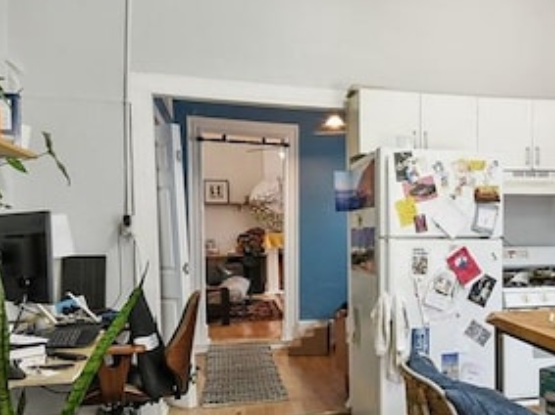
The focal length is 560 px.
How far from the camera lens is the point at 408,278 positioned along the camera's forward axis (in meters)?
2.81

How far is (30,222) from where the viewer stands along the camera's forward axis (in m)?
2.73

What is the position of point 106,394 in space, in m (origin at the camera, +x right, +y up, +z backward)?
(-0.74, -0.86, -2.73)

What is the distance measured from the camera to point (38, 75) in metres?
3.56

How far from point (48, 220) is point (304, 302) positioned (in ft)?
12.0

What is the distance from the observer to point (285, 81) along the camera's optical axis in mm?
3629

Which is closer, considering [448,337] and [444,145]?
[448,337]

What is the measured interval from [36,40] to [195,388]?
2.46 meters

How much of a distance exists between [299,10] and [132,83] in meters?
1.09

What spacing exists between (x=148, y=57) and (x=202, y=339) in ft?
10.3

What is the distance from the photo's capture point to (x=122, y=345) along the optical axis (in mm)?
2717

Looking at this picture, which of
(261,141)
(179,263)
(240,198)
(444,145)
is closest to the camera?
(444,145)

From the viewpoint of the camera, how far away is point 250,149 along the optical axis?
8258 millimetres

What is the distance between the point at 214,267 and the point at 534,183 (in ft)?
16.3

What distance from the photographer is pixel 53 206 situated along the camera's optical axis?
11.6 ft

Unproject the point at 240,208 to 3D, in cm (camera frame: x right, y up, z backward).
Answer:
(-45, -3, -822)

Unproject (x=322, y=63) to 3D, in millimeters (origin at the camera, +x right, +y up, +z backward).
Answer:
(314, 912, -3648)

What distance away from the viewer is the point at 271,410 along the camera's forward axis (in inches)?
150

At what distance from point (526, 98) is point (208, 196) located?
17.2 feet

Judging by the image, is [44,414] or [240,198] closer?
[44,414]

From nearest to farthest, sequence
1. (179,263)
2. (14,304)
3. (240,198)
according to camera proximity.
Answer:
(14,304) < (179,263) < (240,198)

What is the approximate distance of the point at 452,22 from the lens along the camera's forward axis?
12.2ft

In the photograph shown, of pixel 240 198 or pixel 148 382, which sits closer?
pixel 148 382
